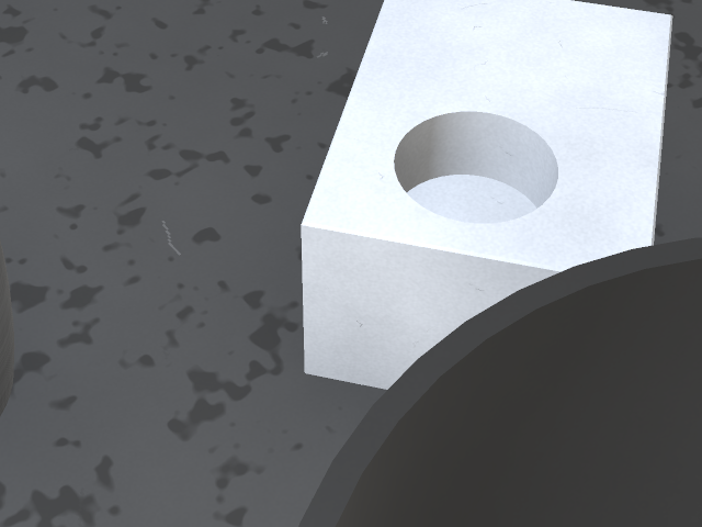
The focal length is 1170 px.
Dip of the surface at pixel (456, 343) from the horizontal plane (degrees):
0
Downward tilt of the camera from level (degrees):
48
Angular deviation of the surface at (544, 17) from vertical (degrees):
90
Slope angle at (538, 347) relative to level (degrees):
87
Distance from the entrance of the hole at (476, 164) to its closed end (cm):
1.7
